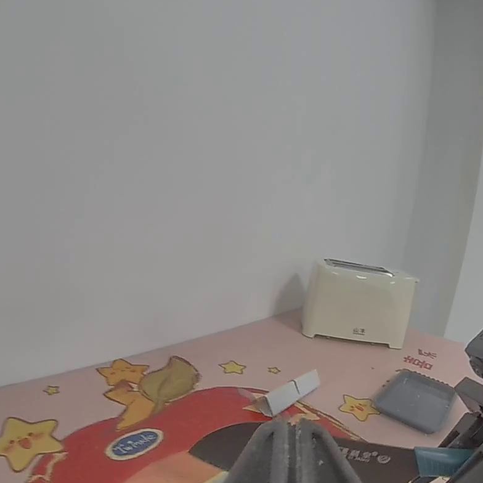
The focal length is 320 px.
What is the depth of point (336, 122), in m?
0.800
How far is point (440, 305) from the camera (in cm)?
145.8
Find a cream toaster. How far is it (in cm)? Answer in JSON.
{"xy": [353, 300], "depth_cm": 65.5}
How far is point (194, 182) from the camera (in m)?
0.498
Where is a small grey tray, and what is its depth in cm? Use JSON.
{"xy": [414, 399], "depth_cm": 45.9}
